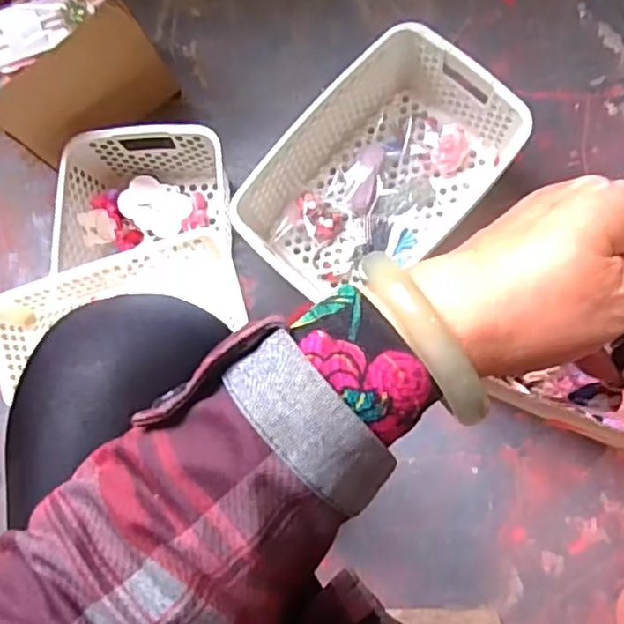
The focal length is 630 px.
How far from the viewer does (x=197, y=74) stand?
33.24 inches

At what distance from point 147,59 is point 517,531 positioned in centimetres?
68.6

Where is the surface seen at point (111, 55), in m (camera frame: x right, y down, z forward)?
(-0.224, -0.285, 0.720)

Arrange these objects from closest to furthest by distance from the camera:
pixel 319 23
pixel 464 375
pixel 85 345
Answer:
pixel 464 375 → pixel 85 345 → pixel 319 23

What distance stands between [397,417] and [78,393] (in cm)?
15.0

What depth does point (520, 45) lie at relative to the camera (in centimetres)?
79.5

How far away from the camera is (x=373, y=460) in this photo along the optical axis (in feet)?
0.72

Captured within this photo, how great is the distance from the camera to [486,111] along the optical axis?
0.71 m

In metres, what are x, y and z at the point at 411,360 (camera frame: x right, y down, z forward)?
(0.034, 0.017, 0.212)

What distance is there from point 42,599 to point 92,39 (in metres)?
0.63

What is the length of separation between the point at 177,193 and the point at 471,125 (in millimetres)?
366

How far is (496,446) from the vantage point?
708 mm

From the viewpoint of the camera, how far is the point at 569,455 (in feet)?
2.29

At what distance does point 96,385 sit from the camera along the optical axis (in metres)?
0.28

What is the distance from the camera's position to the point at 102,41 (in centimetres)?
70.3

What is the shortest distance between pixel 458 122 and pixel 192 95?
344 mm

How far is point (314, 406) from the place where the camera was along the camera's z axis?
0.21 metres

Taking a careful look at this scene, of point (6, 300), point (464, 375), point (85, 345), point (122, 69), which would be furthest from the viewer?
point (122, 69)

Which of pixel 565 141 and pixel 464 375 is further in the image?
pixel 565 141

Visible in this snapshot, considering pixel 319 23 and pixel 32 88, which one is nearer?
pixel 32 88

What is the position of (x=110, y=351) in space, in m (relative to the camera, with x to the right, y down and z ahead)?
(-0.094, 0.019, 0.291)

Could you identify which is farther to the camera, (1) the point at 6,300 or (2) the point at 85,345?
(1) the point at 6,300

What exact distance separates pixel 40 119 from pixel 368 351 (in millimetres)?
658
